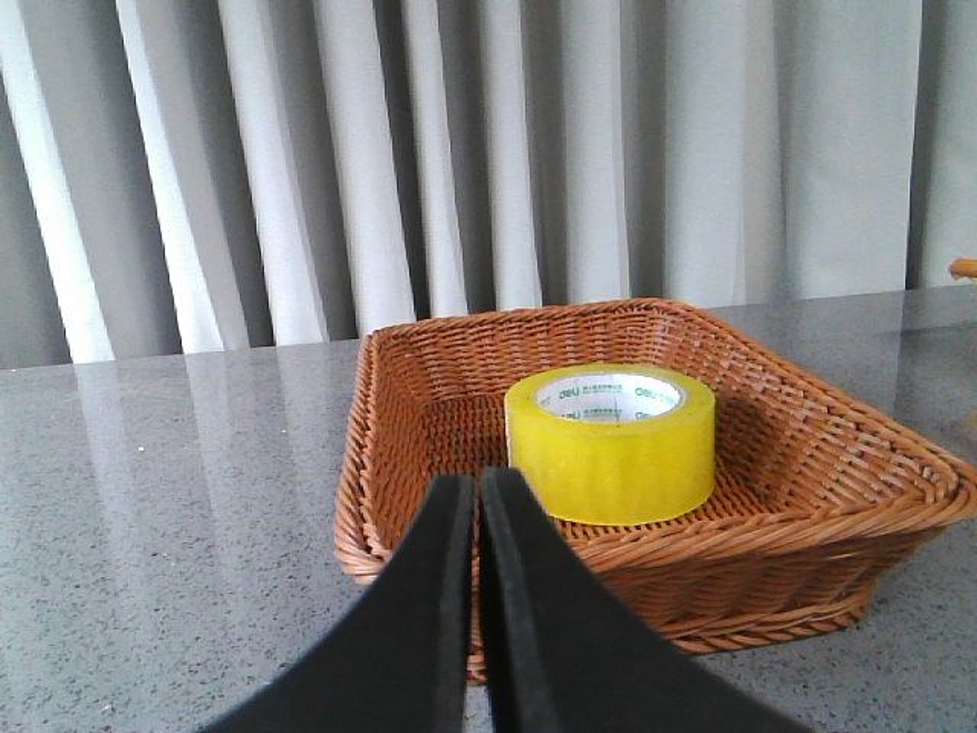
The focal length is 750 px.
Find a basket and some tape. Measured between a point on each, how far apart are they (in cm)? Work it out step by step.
Basket: pixel (901, 460), depth ≈ 31.3 cm
Tape: pixel (611, 443), depth ≈ 35.3 cm
Gap across the image ≈ 11.3 cm
Depth gap = 35.3 - 31.3 = 4.0 cm
Total distance = sqrt(gap across the image^2 + depth gap^2) = sqrt(11.3^2 + 4.0^2) = 12.0 cm
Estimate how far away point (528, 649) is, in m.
0.069
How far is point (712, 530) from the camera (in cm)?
25.3
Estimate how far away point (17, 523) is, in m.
0.442
